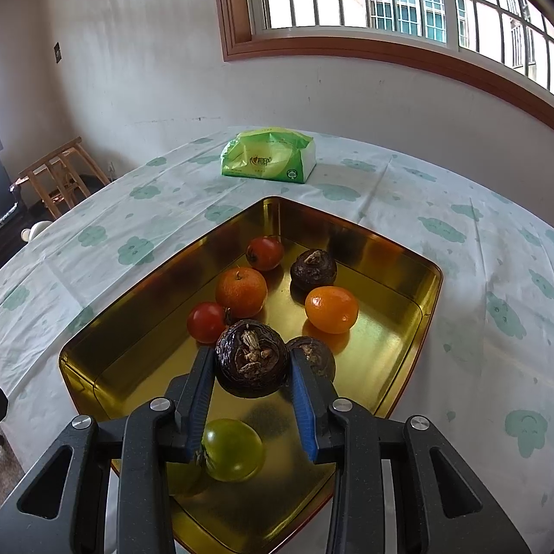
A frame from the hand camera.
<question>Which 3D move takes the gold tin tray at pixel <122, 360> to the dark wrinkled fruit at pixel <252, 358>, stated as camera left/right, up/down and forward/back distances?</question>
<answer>right: 10.4 cm / up: 3.0 cm / back: 8.4 cm</answer>
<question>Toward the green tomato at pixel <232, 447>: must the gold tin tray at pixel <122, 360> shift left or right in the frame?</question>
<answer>right</answer>
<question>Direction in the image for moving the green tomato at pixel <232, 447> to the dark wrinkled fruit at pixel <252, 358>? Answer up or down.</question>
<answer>up</answer>
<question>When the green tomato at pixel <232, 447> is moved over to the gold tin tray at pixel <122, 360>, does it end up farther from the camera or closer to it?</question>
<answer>farther</answer>
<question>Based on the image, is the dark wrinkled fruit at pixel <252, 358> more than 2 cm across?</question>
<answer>yep</answer>
